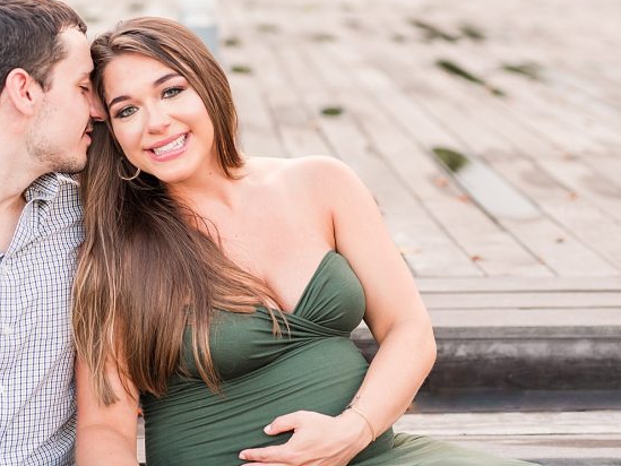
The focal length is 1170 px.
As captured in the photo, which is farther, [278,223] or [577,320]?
[577,320]

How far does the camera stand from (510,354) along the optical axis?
305cm

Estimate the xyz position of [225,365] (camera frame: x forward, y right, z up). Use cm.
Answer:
(220, -16, -25)

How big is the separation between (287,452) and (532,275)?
1638mm

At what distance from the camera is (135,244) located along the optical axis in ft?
7.32

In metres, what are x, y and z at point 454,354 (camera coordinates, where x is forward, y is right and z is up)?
(3.03, 0.37, -0.31)

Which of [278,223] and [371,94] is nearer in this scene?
[278,223]

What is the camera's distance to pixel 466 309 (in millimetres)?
3179

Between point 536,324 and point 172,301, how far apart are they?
1226mm

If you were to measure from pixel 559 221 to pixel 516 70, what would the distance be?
397 cm

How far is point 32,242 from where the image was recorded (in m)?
2.15

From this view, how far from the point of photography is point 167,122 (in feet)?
7.26

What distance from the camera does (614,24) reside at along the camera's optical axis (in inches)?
425

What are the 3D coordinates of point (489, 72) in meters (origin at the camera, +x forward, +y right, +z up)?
(7.84, 1.18, 1.06)

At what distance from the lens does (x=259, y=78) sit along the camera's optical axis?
7256 mm

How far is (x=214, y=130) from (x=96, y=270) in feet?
1.22

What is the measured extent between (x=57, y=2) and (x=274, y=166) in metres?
0.60

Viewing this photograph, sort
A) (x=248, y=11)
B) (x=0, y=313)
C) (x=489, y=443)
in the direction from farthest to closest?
(x=248, y=11), (x=489, y=443), (x=0, y=313)

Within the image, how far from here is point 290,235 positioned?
7.72ft

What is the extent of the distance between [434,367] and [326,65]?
5.18 meters

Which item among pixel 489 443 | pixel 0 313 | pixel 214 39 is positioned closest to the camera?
pixel 0 313

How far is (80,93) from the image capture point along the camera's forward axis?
84.6 inches
